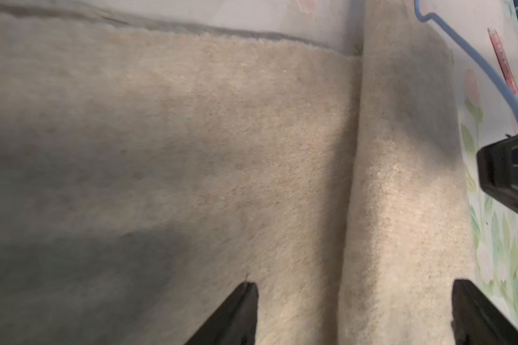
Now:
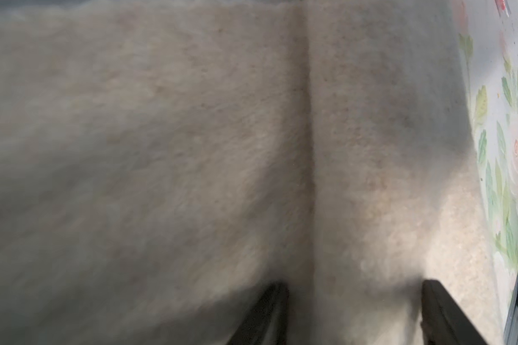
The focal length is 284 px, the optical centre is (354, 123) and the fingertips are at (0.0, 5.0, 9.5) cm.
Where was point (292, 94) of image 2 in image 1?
[351, 100]
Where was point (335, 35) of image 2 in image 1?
[376, 70]
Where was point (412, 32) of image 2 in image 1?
[418, 75]
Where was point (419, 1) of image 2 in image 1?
[425, 61]
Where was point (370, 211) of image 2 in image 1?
[385, 149]
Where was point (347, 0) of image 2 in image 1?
[385, 54]
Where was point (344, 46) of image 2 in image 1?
[381, 75]
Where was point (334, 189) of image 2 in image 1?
[368, 139]
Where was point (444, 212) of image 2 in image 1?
[434, 184]
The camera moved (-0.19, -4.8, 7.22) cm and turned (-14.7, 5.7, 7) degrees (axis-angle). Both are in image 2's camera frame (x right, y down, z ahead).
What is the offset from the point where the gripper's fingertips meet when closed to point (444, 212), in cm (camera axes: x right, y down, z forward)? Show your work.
Same point in image 1: (434, 184)
Lens distortion: small
With the camera's turn undone = (434, 184) rotated by (14.7, -5.7, -7) degrees = (405, 102)
Disparity in y = 102 − 212 = -110 px
Pixels from centre = 102 − 123 = -21 px
Depth = (focal length × move down − pixels from centre × move ahead) ÷ disparity = (284 × (-4.8) − (-21) × 7.22) ÷ (-110) = (-1363.2 − (-151.62)) ÷ (-110) = -1211.58 ÷ (-110) = 11.0 cm
Right of the camera ≈ 3.5 cm
Down from the camera ≈ 3.2 cm
From the fingertips = (right, down, depth) − fingertips = (3.5, 3.2, 11.0) − (0.0, 5.0, 9.5) = (3.5, -1.8, 1.5) cm
Between the fingers? no
